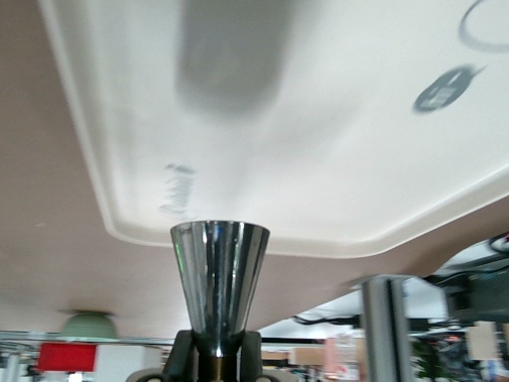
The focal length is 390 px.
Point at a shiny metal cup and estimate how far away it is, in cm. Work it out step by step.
Pixel: (220, 254)
Endpoints: (220, 221), (220, 357)
Apparent size = 357 - 221 = 136 px
Real size ≈ 4.9 cm
Distance from the camera = focal length · real size / apparent size = 390 · 4.9 / 136 = 14.1 cm
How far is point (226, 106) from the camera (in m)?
0.165
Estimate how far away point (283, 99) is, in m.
0.159
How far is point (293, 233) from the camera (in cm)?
32.0
